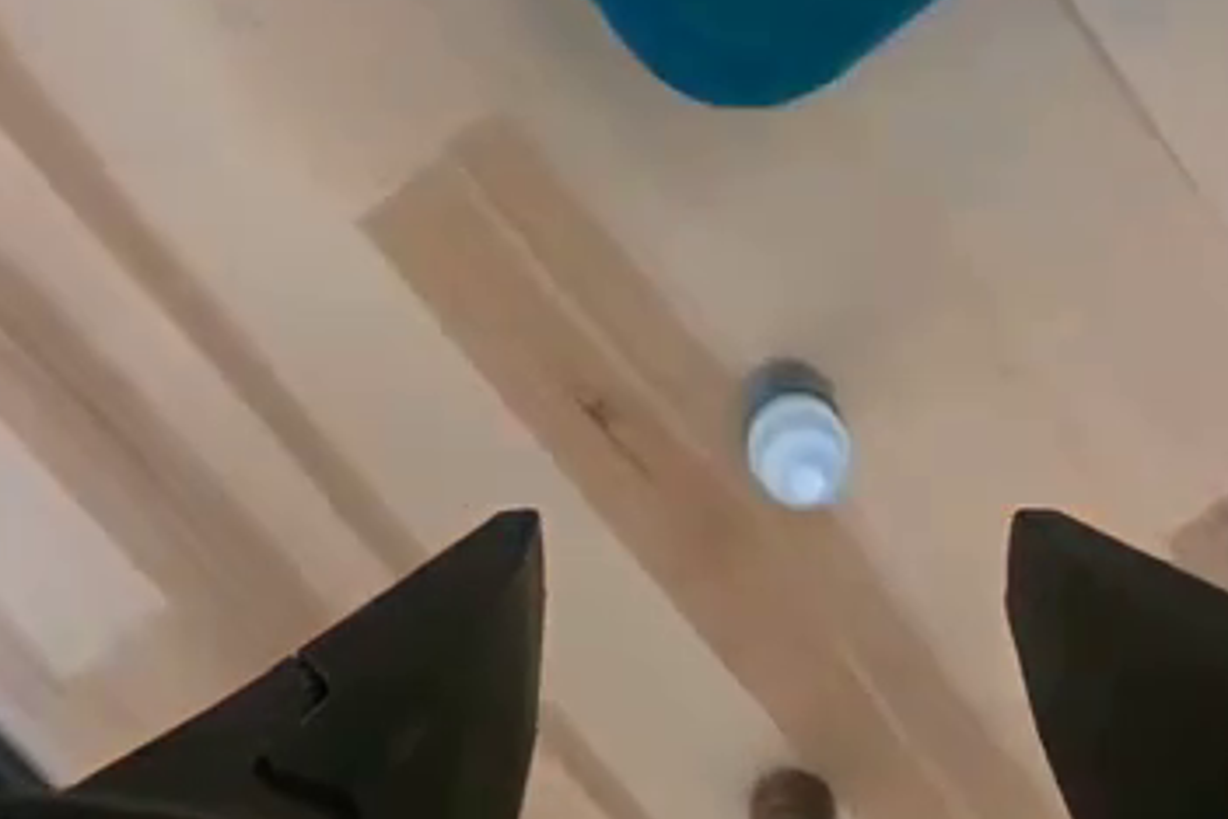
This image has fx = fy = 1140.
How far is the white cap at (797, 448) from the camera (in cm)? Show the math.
Actual size: about 2.1 cm
Endpoints: (797, 393), (797, 509)
Apparent size = 509 - 393 = 116 px
Distance from the camera = focal length * actual size / apparent size = 1140 * 2.1 / 116 = 20.6 cm
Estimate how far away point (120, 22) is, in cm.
22.2
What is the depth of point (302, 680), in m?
0.072
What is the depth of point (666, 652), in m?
0.248
